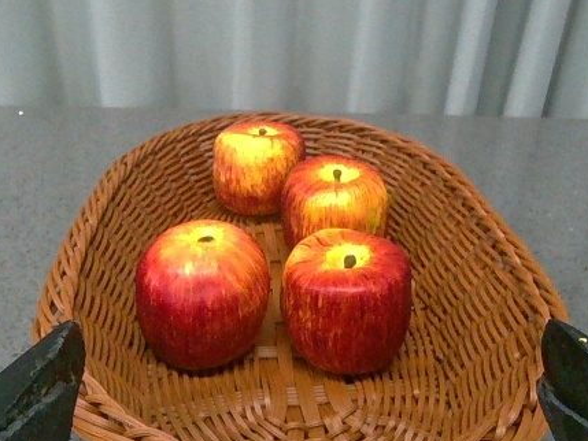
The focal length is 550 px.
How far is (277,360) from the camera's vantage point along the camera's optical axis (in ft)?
0.929

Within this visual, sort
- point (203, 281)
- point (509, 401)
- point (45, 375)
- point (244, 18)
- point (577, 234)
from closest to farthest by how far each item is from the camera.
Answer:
point (45, 375) → point (509, 401) → point (203, 281) → point (577, 234) → point (244, 18)

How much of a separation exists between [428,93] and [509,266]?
462mm

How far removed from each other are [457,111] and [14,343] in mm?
568

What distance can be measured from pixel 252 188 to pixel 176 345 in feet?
0.499

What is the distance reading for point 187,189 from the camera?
1.370ft

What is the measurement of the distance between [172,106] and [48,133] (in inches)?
6.80

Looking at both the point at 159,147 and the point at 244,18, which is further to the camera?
the point at 244,18

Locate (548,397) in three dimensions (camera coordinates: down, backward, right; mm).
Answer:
(31, -98, 44)

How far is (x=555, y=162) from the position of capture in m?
0.571

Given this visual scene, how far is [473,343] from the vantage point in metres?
0.277

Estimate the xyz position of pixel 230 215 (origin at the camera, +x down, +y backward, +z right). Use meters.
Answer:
(-0.004, -0.411, -0.048)

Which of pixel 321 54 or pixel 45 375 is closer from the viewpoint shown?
pixel 45 375

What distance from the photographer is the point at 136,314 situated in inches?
10.62

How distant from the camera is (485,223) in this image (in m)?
0.315

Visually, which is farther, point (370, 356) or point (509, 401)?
point (370, 356)

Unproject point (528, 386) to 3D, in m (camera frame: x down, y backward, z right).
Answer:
(0.061, -0.206, 0.085)

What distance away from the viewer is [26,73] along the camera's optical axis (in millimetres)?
654

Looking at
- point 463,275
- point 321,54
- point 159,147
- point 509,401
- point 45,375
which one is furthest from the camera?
point 321,54

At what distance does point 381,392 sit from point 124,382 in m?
0.122

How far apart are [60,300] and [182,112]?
44.9cm

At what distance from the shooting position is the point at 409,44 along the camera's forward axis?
67.0 centimetres

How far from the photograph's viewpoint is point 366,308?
0.250 m
